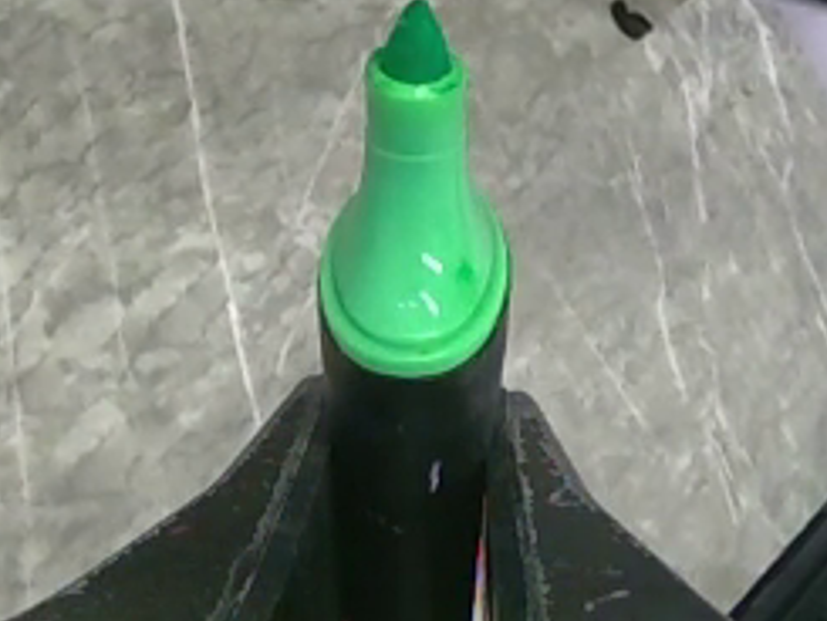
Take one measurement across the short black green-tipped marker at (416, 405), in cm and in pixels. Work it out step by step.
Physical size ≈ 1.6 cm
Edge pixels: (329, 405), (501, 405)
Apparent size = 501 - 329 = 172 px
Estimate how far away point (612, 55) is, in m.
0.635
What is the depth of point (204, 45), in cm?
46.4
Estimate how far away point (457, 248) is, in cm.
11.0
